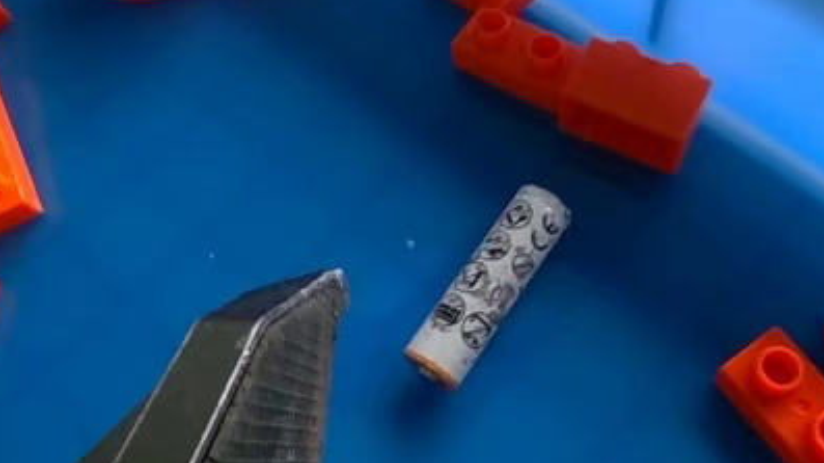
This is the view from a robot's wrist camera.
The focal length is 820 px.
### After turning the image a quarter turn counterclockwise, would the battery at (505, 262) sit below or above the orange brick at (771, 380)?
below

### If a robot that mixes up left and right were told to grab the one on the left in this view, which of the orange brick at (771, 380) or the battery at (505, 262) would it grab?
the orange brick

